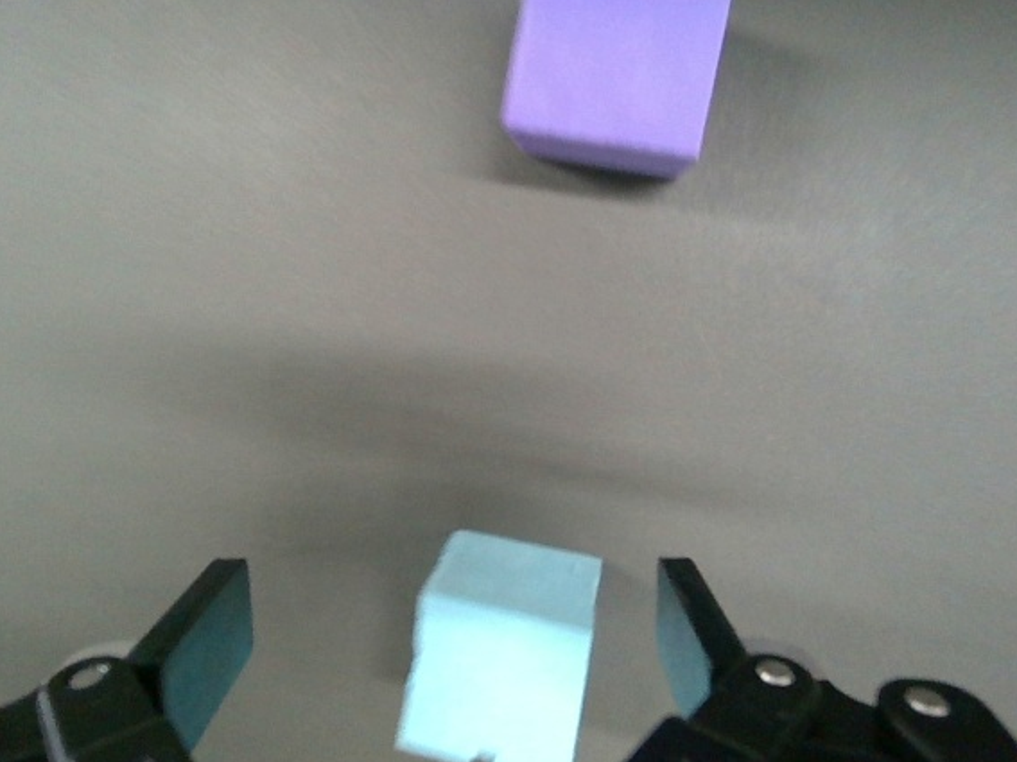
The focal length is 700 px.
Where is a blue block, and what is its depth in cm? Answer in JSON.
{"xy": [503, 651], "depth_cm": 21.7}
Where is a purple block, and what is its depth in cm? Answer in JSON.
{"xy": [621, 47], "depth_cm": 21.4}
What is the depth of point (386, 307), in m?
0.29
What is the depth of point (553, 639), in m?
0.21
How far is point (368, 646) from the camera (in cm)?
30.7
